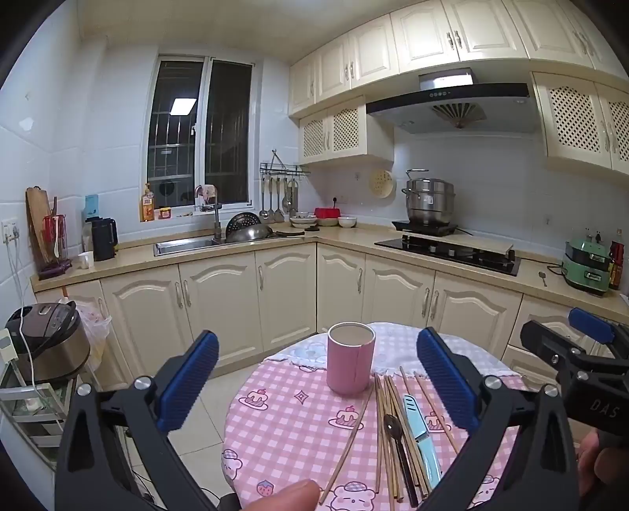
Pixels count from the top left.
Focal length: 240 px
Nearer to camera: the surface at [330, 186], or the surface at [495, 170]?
The surface at [495, 170].
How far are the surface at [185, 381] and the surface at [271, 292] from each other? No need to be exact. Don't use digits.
One hundred thirty-seven centimetres.
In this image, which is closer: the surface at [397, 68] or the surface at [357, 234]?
The surface at [397, 68].
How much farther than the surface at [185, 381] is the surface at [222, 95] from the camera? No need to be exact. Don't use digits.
One hundred forty-two centimetres.
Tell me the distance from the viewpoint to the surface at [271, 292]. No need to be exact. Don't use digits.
One hundred forty-two centimetres.
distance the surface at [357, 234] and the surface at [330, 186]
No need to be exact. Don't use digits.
Seventy-nine centimetres.
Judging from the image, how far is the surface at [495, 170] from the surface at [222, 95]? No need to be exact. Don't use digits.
Two hundred three centimetres.
